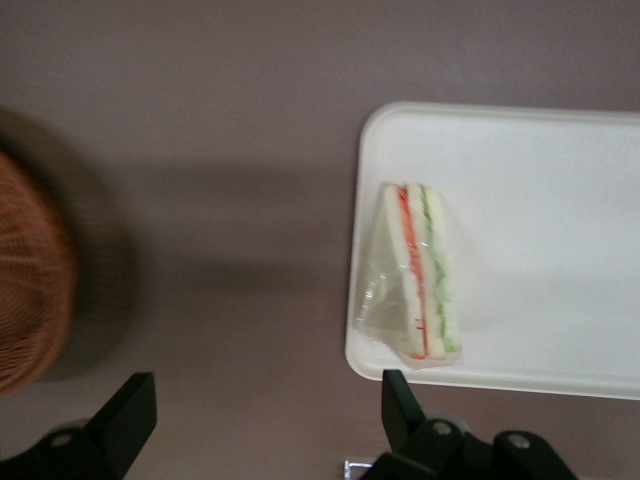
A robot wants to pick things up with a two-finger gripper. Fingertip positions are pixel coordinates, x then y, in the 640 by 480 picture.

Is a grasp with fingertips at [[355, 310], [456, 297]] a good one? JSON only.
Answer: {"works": false, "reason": "slips"}

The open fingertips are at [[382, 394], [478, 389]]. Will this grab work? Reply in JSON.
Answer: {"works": false, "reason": "misses"}

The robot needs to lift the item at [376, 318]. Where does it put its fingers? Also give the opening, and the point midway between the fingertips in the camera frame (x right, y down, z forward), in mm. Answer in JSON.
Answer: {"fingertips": [[376, 347], [476, 337]], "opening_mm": 77, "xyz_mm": [81, 76, 304]}

